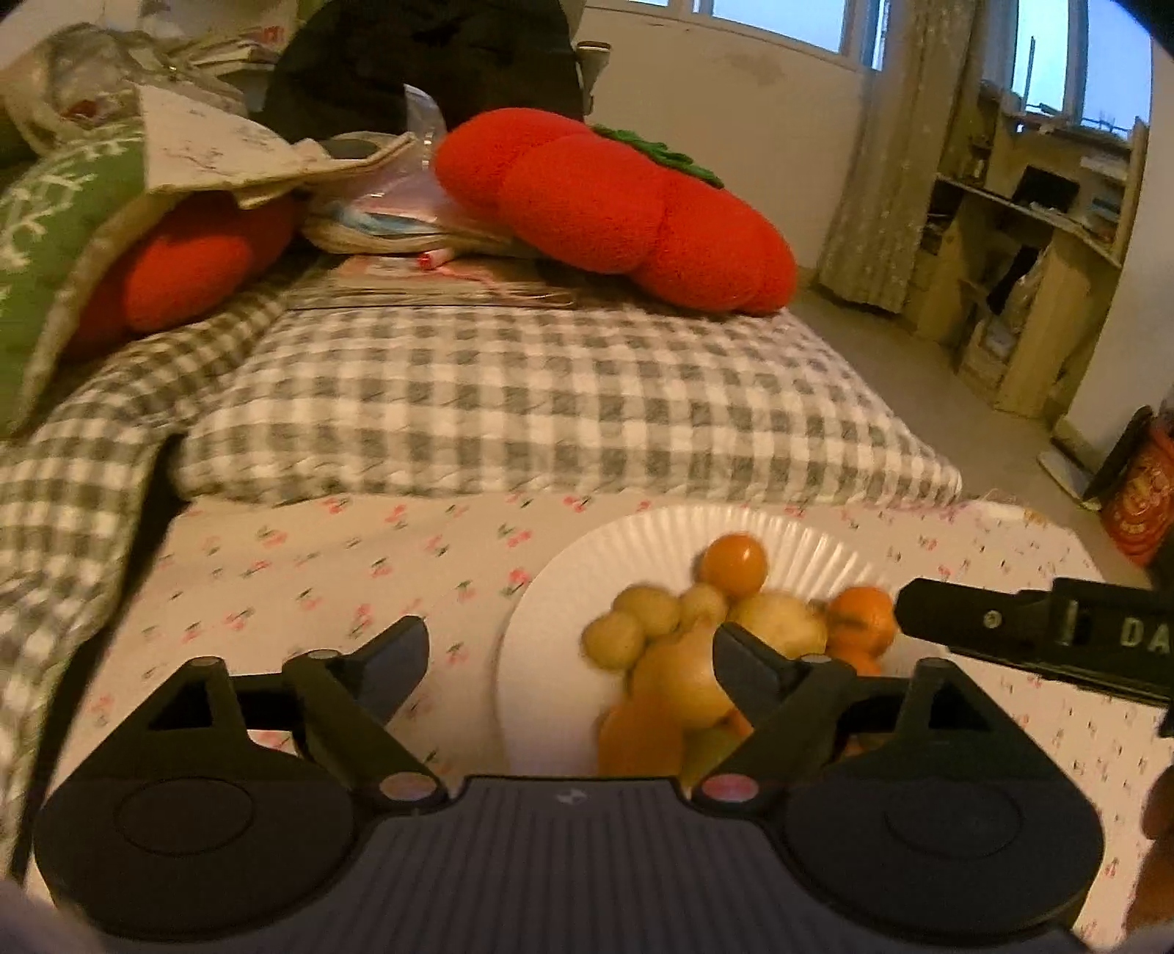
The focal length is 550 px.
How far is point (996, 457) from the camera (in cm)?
119.6
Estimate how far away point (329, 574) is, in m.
0.277
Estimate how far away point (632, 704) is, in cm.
19.7
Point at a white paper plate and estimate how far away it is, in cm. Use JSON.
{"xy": [552, 697], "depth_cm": 20.7}
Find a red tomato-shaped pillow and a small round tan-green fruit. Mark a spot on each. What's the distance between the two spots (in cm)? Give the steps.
Red tomato-shaped pillow: pixel (585, 197), depth ≈ 35.7 cm
Small round tan-green fruit: pixel (613, 641), depth ≈ 22.4 cm
Gap across the image ≈ 28.1 cm
Depth gap = 35.7 - 22.4 = 13.3 cm
Distance = √(gap across the image² + depth gap²) = √(28.1² + 13.3²) = 31.1 cm
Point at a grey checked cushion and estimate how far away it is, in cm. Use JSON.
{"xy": [360, 398], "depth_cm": 31.2}
